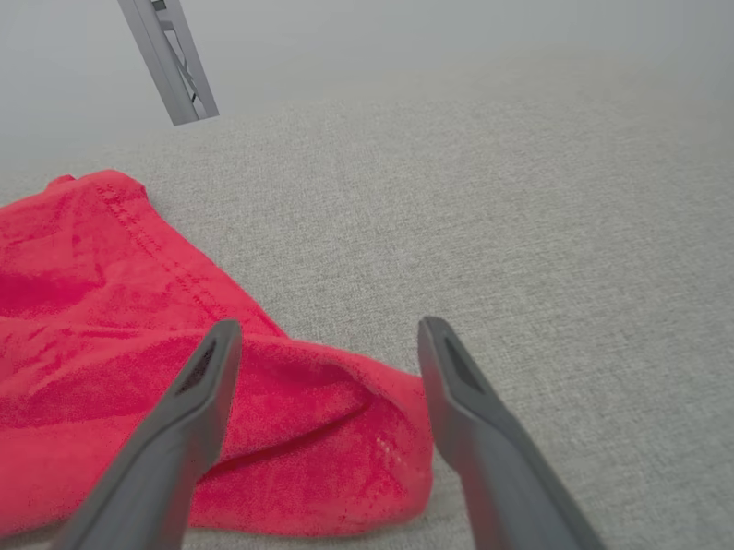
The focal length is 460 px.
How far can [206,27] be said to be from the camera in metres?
0.559

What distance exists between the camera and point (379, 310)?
17.1cm

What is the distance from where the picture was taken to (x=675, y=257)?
178mm

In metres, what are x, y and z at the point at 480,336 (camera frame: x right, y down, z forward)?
(0.038, 0.021, 0.159)

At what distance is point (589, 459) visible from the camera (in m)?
0.128

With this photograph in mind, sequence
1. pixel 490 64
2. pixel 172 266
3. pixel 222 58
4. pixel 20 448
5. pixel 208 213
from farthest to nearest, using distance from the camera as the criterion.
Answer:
pixel 222 58, pixel 490 64, pixel 208 213, pixel 172 266, pixel 20 448

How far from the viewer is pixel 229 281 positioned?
17.9 centimetres

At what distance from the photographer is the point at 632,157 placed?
0.232m

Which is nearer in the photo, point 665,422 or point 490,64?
point 665,422

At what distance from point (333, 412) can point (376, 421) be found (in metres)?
0.013

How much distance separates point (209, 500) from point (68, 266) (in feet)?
0.401

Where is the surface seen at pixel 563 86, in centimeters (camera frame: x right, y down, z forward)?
(12.4, -11.9, 30.3)

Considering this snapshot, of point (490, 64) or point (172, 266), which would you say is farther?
point (490, 64)

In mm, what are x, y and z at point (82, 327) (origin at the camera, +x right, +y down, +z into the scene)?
(-98, 18, 147)

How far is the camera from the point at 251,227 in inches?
8.49

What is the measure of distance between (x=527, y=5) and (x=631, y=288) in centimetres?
57.9

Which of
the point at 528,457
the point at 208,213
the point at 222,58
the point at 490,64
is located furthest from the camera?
the point at 222,58

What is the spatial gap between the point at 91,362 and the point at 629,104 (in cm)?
30.3

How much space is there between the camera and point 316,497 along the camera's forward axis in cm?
12.5

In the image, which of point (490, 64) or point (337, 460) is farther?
point (490, 64)

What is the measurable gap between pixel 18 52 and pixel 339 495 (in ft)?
2.171

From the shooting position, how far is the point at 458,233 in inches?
7.81
